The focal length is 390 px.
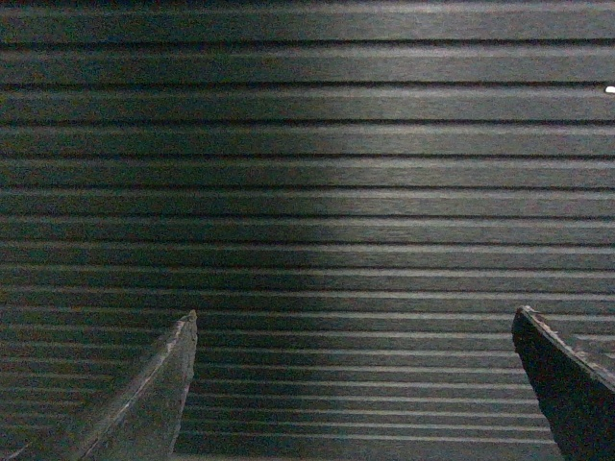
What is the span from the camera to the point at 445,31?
22.6 centimetres

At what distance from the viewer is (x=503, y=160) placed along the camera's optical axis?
0.867 feet

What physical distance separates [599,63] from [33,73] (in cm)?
35.3

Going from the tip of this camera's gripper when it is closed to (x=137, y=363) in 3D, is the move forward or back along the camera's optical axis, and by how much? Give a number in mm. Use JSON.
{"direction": "back", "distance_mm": 20}

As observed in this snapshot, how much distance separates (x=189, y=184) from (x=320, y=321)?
0.16 metres

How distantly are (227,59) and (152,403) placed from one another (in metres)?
0.22

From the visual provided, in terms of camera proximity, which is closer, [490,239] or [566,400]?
[566,400]

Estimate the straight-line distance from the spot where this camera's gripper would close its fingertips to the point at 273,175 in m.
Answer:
0.19

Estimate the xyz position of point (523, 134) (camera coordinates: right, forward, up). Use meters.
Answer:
(0.137, 0.254, 0.068)

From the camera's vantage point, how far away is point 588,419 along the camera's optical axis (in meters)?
0.07

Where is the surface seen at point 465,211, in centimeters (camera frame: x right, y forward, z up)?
(11.0, 28.4, 1.9)

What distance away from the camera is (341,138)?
10.15 inches

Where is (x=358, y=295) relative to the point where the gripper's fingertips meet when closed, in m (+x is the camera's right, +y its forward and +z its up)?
(0.028, 0.228, -0.026)

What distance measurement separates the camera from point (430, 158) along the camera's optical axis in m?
0.27

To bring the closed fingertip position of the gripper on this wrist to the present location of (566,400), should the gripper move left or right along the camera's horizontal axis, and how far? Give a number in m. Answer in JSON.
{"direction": "right", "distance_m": 0.042}

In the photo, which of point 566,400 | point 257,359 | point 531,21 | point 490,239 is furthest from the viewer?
point 257,359

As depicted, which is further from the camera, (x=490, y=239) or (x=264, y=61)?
(x=490, y=239)

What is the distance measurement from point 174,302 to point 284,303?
0.317ft

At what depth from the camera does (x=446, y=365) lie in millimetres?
365

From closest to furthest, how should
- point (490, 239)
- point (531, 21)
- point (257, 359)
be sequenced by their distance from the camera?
point (531, 21) < point (490, 239) < point (257, 359)

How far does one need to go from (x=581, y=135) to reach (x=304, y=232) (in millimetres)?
199

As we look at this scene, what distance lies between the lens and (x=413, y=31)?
0.742ft

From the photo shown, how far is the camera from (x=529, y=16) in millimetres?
222

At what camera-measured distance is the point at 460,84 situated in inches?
9.53

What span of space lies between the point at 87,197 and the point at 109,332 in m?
0.14

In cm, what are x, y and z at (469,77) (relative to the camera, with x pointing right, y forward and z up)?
(9.5, 23.7, 9.9)

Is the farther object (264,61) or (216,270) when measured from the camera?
(216,270)
